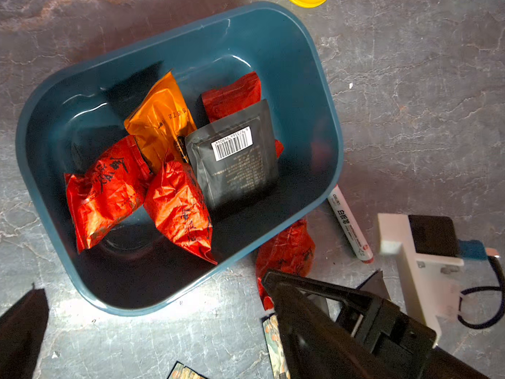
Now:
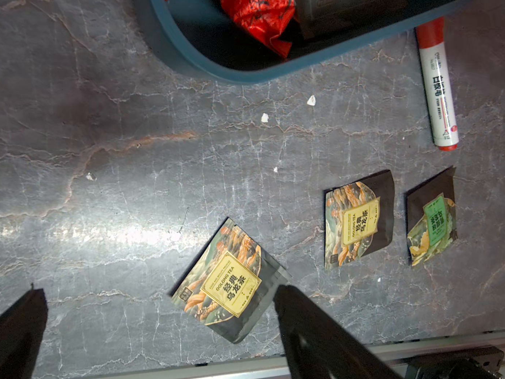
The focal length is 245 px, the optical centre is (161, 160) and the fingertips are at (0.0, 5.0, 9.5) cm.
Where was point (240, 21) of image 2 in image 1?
[177, 242]
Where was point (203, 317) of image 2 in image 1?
out of view
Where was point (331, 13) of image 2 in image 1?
[231, 206]
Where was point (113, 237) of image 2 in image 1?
out of view
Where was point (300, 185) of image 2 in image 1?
[238, 319]
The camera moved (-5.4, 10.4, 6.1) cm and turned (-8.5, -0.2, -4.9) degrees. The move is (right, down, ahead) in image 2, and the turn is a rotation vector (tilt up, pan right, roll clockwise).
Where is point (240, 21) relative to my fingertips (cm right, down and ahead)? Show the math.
In image 1: (177, 242)
Lens distortion: small, but non-square pixels can throw off triangulation
Depth ≈ 14.1 cm
Right of the camera ≈ 4.5 cm
Down from the camera ≈ -7.5 cm
From the fingertips = (right, down, depth) - fingertips = (4.5, -7.5, 14.1) - (0.0, 5.0, 9.5) = (4.5, -12.5, 4.6) cm
Would the fingertips close on that exact spot? no
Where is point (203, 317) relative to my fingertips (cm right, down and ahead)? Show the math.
In image 1: out of view, so can't triangulate
Depth ≈ 21.1 cm
Right of the camera ≈ 3.6 cm
Down from the camera ≈ 12.6 cm
From the fingertips = (right, down, depth) - fingertips = (3.6, 12.6, 21.1) - (0.0, 5.0, 9.5) = (3.6, 7.6, 11.6) cm
Would the fingertips close on that exact spot? no
